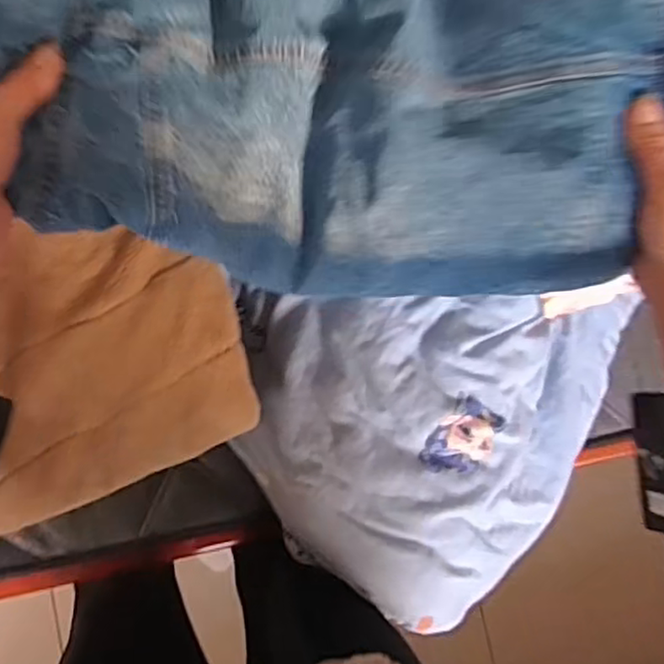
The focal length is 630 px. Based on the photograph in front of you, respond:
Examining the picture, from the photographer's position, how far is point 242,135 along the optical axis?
34.8 cm

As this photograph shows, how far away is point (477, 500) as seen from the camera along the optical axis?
72.0cm

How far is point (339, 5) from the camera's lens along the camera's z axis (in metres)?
0.368

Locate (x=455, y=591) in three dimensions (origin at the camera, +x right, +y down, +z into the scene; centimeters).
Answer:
(11.8, 26.1, 75.5)

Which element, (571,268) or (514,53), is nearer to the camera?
(514,53)

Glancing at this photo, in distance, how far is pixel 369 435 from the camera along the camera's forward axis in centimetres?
69.4

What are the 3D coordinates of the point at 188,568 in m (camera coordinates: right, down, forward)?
(-0.236, 0.363, 1.047)

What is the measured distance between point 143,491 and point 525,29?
0.629 metres

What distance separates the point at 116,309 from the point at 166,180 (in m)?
0.244

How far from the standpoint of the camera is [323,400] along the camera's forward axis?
0.695 metres

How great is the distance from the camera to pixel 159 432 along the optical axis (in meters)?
0.640

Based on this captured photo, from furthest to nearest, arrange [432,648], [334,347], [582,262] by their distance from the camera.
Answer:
[432,648], [334,347], [582,262]

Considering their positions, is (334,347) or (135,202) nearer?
(135,202)

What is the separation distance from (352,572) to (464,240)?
0.413 meters

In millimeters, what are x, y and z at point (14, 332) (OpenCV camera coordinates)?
(-280, 2, 521)

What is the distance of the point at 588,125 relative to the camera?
0.400 m

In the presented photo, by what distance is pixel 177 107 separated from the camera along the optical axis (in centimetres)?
33.5

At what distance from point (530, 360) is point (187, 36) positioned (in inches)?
20.77

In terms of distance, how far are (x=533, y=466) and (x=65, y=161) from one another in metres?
0.630

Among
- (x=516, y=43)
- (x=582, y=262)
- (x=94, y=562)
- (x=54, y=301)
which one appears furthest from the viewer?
(x=94, y=562)

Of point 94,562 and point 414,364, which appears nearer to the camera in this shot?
point 414,364

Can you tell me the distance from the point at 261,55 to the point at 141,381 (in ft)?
1.178

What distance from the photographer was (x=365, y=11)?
36.5 centimetres
